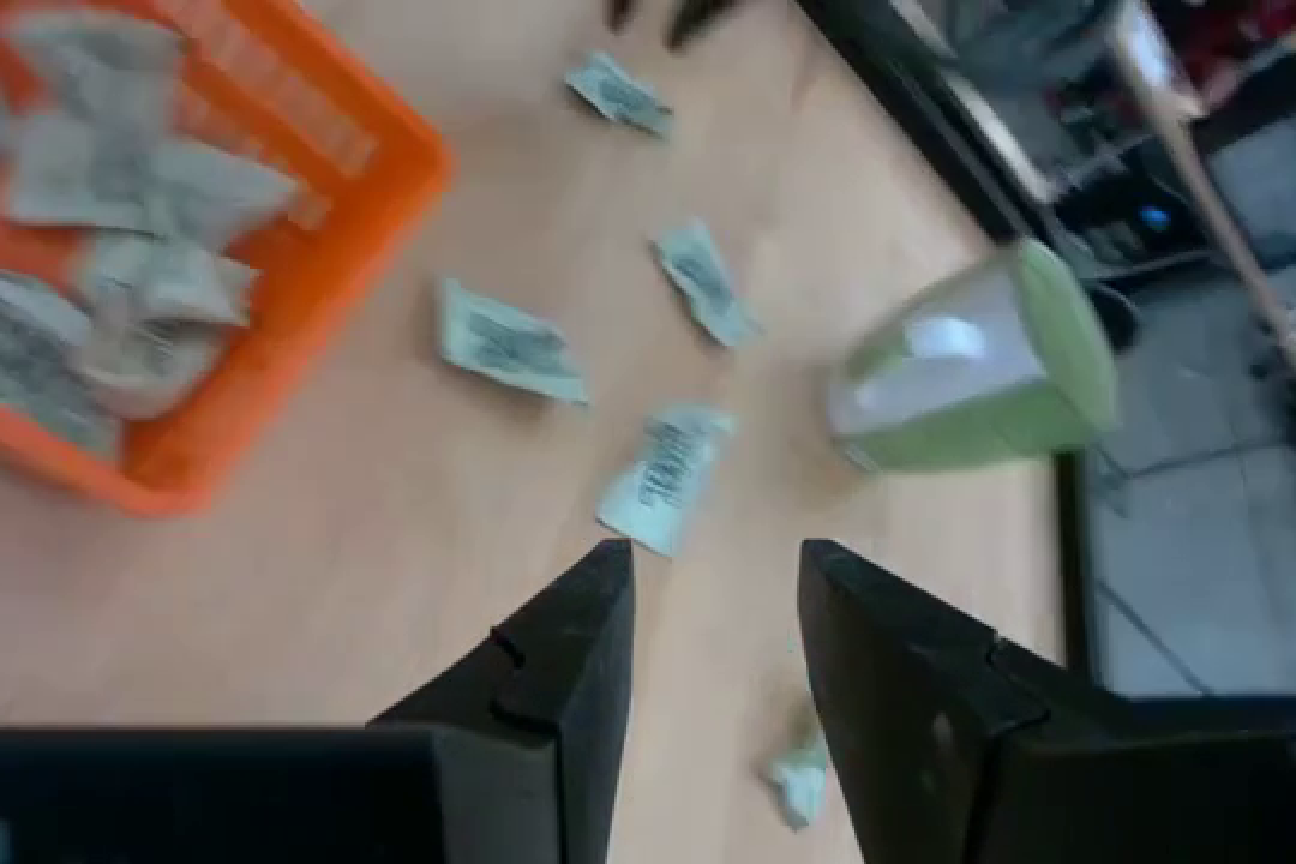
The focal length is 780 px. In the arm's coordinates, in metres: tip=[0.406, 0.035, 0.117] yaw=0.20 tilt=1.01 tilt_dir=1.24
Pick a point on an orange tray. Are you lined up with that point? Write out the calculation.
Orange tray: at (284, 99)
Where the gripper would land if lowered straight down: (366, 681)
Offset right in the picture ≈ -0.059 m
Offset up in the picture ≈ 0.121 m
Picture right, in the arm's axes = (cos(yaw), sin(yaw)) = (cos(0.20), sin(0.20)) = (0.980, 0.199)
Picture up, in the arm's axes = (-sin(yaw), cos(yaw)) = (-0.199, 0.980)
Move = offset right * picture right + offset up * picture up = -0.059 * (0.980, 0.199) + 0.121 * (-0.199, 0.980) = (-0.082, 0.107) m
Target = tip + move = (0.406, 0.035) + (-0.082, 0.107) = (0.324, 0.142) m
Length of the move = sqrt((-0.082)^2 + 0.107^2) = 0.135 m
Lined up (within 0.02 m)? 0.135 >= 0.02, so no
